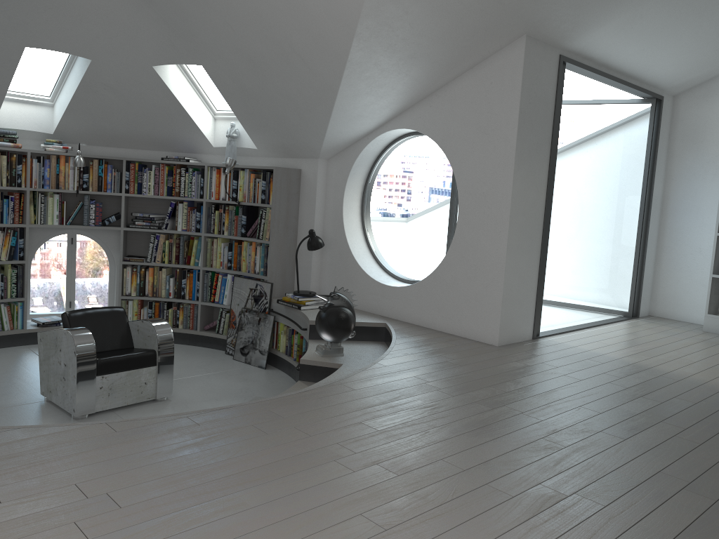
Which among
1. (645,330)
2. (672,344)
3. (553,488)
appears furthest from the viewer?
(645,330)

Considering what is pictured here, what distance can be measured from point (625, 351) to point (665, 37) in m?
2.73

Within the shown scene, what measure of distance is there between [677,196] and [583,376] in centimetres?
355

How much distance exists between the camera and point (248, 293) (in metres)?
6.61

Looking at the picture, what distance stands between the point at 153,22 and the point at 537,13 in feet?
10.7

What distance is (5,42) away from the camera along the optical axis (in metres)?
5.32

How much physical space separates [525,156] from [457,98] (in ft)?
2.59

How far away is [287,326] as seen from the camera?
623cm

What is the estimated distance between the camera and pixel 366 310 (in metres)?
6.10

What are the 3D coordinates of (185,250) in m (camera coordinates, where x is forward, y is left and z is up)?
(7.03, 1.97, 0.00)

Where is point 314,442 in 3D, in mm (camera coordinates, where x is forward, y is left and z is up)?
(2840, 207, -875)

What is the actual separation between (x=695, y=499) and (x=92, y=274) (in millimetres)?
32300

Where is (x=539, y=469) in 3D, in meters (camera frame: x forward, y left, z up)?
(2.72, -0.79, -0.96)

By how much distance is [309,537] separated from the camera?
2.06 meters

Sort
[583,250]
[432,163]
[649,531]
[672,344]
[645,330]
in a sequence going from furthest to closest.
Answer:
[432,163] → [583,250] → [645,330] → [672,344] → [649,531]

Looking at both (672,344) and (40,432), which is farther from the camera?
(672,344)

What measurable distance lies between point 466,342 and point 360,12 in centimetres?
265

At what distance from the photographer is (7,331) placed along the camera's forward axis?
6.43 m

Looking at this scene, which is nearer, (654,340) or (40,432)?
(40,432)

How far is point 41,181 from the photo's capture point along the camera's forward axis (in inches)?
256

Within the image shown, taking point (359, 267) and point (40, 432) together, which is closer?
point (40, 432)

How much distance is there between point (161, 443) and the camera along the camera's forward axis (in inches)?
107

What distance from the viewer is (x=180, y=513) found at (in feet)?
7.07
